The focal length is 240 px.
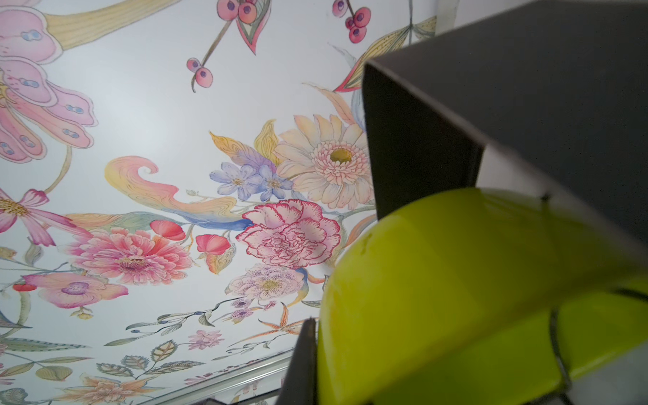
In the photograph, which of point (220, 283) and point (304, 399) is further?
point (220, 283)

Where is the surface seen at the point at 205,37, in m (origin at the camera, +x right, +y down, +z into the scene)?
(-0.079, -0.104, 0.158)

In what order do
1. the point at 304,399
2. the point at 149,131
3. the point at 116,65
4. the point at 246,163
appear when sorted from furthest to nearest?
the point at 246,163, the point at 149,131, the point at 116,65, the point at 304,399

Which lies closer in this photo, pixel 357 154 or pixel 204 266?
pixel 357 154

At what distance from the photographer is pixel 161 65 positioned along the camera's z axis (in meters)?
0.16

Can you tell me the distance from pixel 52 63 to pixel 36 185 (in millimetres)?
110

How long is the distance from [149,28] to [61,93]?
7.8 centimetres

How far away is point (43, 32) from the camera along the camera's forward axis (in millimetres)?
137

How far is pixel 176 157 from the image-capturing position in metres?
0.21

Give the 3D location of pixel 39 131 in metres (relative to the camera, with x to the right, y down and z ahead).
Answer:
(-0.210, -0.049, 0.173)

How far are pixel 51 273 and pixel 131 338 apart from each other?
0.21 metres

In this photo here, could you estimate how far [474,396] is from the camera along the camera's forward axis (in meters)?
0.11

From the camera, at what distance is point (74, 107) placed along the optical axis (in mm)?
168

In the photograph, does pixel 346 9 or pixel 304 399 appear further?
pixel 346 9

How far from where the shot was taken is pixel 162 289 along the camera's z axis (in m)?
0.34

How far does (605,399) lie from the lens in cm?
8.9

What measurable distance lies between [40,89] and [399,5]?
0.25 metres

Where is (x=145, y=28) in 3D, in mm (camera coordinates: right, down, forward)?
(-113, -103, 148)

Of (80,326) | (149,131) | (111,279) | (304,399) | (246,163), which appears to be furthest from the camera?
(80,326)

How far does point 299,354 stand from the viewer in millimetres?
77

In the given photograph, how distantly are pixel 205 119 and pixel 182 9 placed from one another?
0.230 ft

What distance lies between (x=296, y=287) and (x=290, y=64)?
350 mm

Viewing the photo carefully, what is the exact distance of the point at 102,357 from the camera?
438 millimetres
